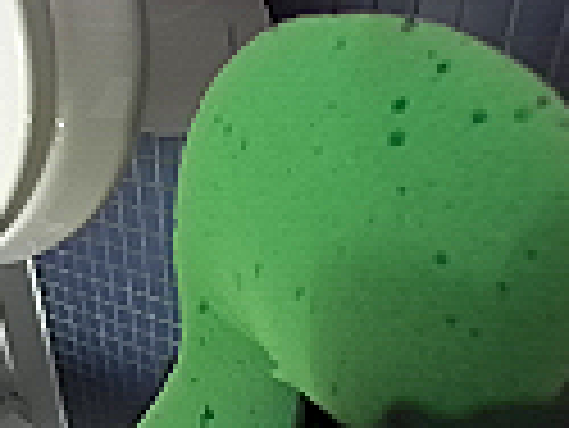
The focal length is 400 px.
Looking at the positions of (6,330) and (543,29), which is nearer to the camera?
(543,29)

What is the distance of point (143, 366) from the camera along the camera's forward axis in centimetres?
94.9

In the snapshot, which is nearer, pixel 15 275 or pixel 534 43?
pixel 534 43

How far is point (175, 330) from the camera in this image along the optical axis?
855mm

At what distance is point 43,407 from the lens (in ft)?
3.497

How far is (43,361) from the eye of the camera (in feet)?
3.461

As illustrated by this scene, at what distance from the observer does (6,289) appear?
93.8cm

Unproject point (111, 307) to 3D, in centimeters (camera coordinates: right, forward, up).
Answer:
(-40.6, 92.0, -21.9)

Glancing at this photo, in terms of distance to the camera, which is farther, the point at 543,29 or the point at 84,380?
the point at 84,380

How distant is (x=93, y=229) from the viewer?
857 mm

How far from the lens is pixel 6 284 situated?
0.938m

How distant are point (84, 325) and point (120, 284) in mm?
213

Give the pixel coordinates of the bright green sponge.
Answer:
(393, 252)

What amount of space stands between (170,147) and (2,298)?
61.8 centimetres

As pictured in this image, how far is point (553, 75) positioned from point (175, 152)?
0.560 meters

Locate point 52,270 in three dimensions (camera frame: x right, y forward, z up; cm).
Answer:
(-57.5, 96.7, -14.1)

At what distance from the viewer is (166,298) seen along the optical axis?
2.746ft

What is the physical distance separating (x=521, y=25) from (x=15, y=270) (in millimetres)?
1105
